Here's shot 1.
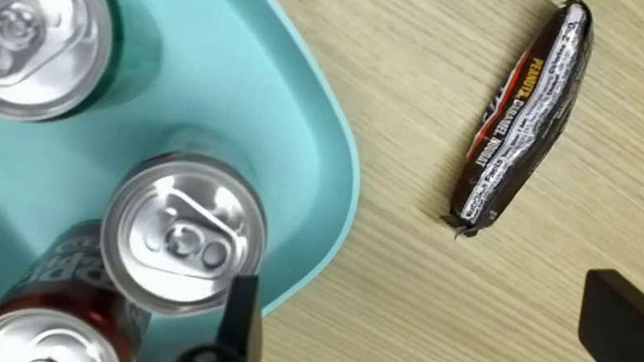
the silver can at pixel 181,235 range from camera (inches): 7.8
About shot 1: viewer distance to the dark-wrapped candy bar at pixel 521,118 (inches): 11.4
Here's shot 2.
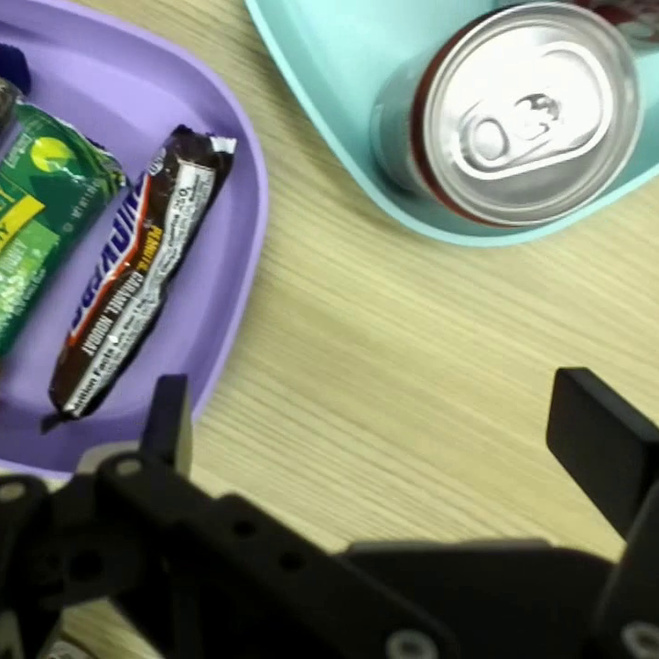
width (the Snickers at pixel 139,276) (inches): 1.1
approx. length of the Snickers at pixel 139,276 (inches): 5.0
